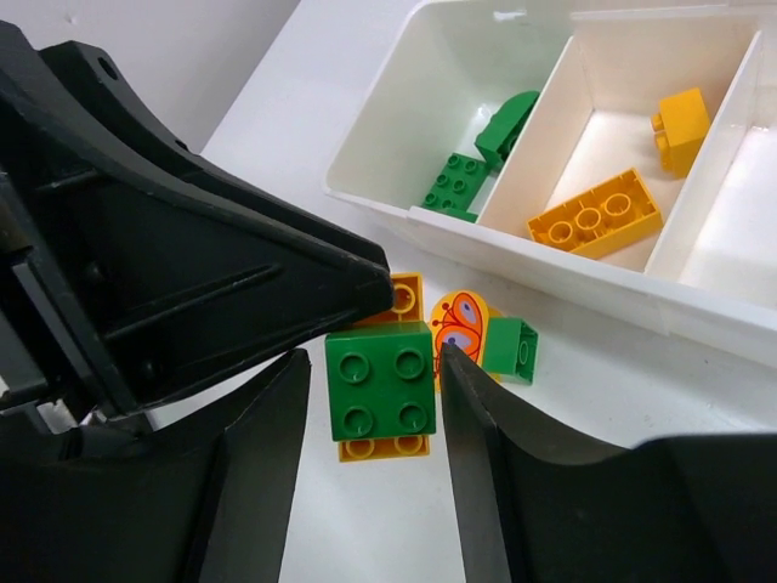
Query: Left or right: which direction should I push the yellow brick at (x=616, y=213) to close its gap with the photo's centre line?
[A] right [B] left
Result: B
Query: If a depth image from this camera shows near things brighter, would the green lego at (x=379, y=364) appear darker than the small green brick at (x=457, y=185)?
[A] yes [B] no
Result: B
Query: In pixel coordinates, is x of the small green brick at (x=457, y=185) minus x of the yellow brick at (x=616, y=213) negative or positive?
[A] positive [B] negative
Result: B
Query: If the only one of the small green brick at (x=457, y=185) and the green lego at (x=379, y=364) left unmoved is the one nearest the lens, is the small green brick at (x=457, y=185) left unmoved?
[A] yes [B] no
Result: B
